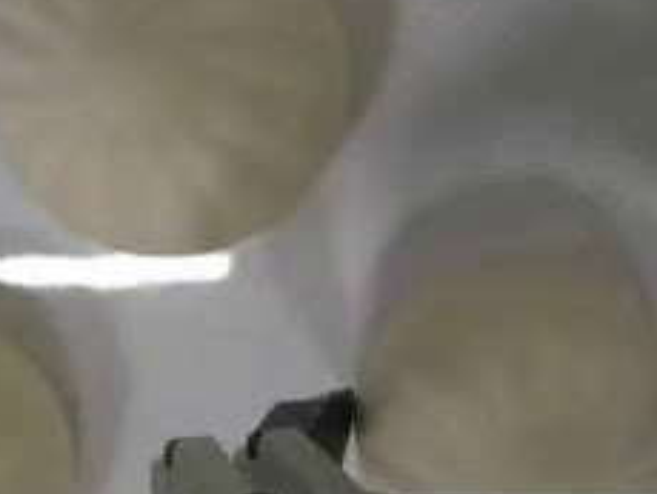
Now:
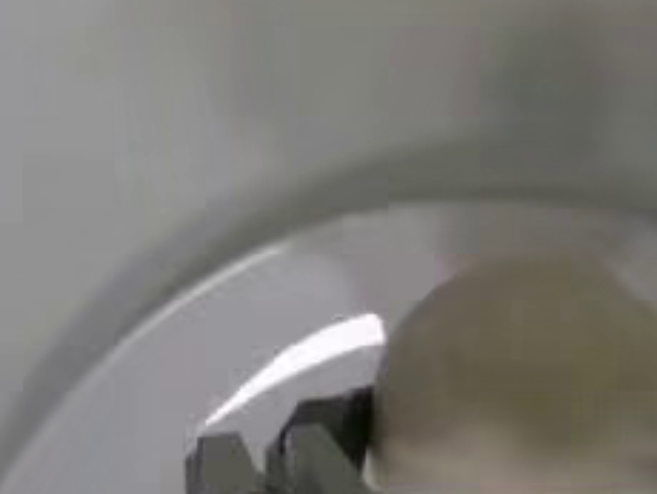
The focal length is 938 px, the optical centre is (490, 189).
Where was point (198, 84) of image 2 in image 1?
out of view
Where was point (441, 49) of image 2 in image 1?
out of view
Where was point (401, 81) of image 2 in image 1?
out of view
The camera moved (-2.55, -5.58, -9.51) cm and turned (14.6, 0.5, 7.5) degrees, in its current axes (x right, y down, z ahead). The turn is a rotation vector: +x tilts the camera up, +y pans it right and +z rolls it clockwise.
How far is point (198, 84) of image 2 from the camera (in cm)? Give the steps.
Same point in image 1: out of view, so can't triangulate
Depth by eye ≈ 33.3 cm
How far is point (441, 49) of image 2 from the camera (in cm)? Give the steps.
Same point in image 1: out of view, so can't triangulate
Depth by eye ≈ 34.3 cm
